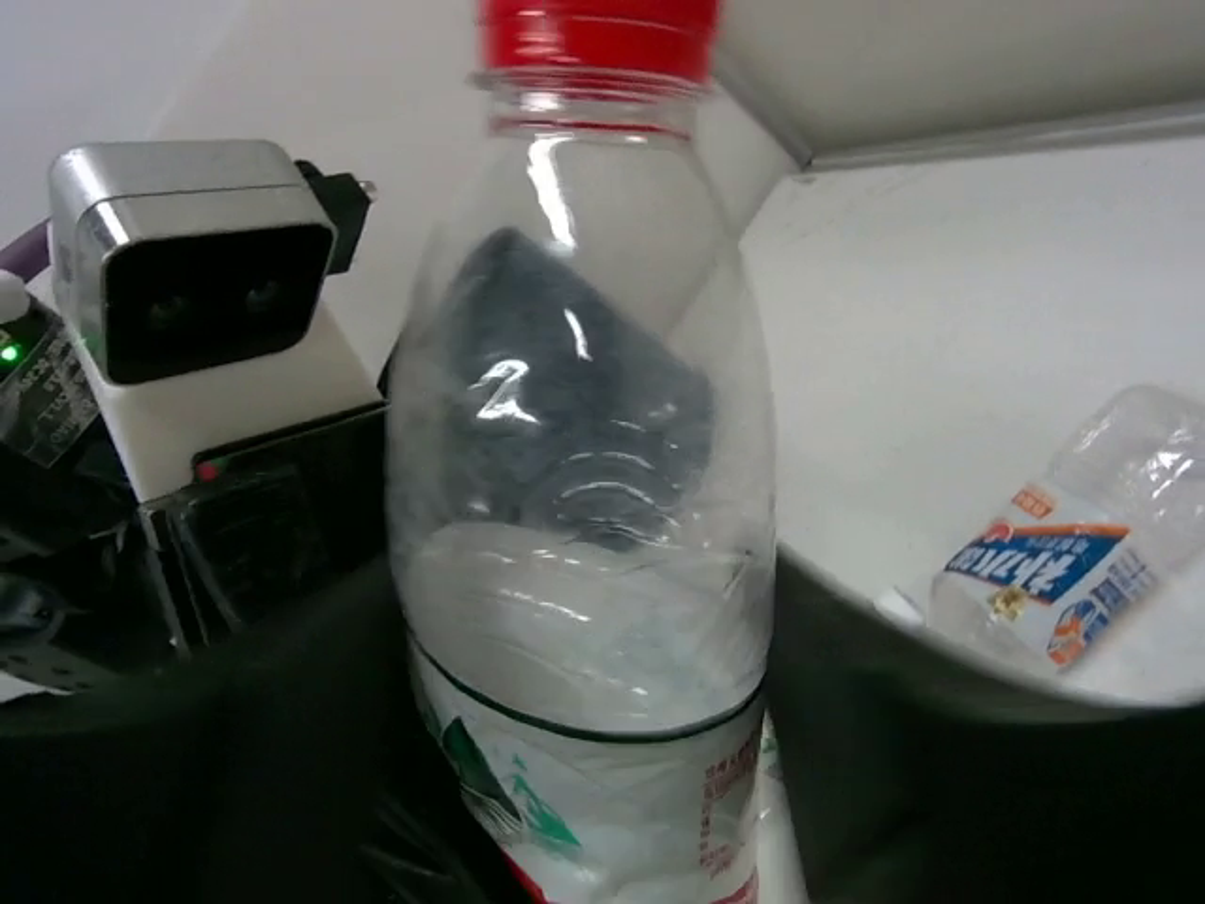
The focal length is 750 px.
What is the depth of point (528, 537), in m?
0.10
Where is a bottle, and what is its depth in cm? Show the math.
Location: (1074, 560)
Edges: (1031, 482), (1157, 606)
Apparent span = sqrt((1157 - 1031)**2 + (606 - 482)**2) = 177 px
True span ~ 8.4 cm
Distance from the camera = focal length * true span / apparent span = 750 * 8.4 / 177 = 35.6 cm
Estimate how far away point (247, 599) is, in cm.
13.8
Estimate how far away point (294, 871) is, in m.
0.09
